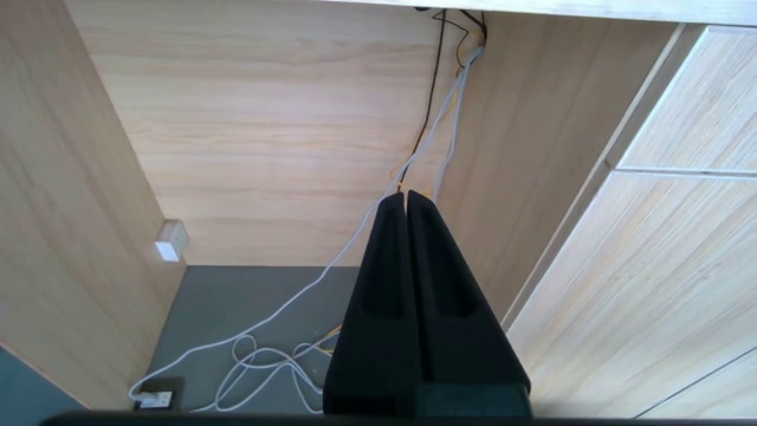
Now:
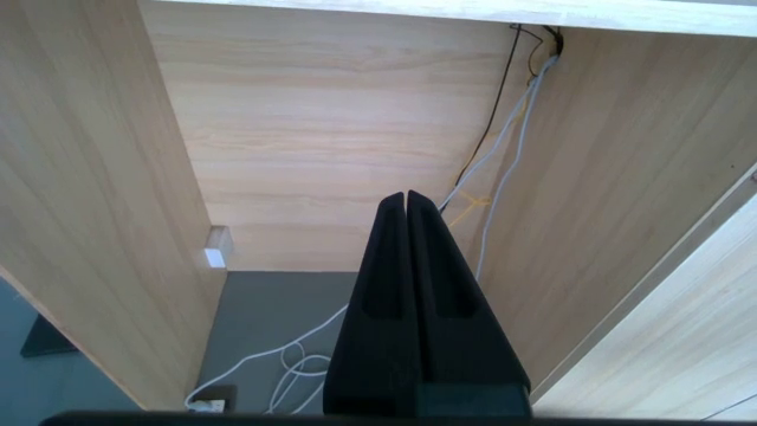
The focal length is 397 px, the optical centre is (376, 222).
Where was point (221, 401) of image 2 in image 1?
[168, 393]
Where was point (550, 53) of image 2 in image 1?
[477, 44]
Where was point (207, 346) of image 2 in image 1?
[160, 338]
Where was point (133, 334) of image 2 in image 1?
[60, 323]
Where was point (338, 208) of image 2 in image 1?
[289, 202]
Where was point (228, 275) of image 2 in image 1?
[187, 269]
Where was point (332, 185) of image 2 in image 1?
[280, 178]
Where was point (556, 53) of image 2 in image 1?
[482, 44]
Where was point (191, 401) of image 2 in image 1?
[135, 393]
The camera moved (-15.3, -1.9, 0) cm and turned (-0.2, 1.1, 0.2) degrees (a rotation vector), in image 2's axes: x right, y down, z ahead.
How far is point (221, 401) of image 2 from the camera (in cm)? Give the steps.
In image 1: (168, 393)
Lens distortion: small
Corrected for the turn = (168, 393) rotated by (0.2, -1.1, -0.2) degrees = (159, 394)
Shift in x = 159 - 221 = -62 px
Pixels from centre = 159 - 376 = -217 px
Depth = (focal length · move right - pixels from centre · move ahead) / shift = (397 · (-15.3) - (-217) · 0) / (-62) = (-6074.1 - 0) / (-62) = -6074.1 / (-62) = 98.0 cm
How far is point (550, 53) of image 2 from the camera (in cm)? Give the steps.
In image 1: (477, 44)
Lens distortion: small
Corrected for the turn = (477, 44) rotated by (0.2, -1.1, -0.2) degrees = (468, 43)
Shift in x = 468 - 550 = -82 px
Pixels from centre = 468 - 376 = 92 px
Depth = (focal length · move right - pixels from centre · move ahead) / shift = (397 · (-15.3) - 92 · 0) / (-82) = (-6074.1 - 0) / (-82) = -6074.1 / (-82) = 74.1 cm
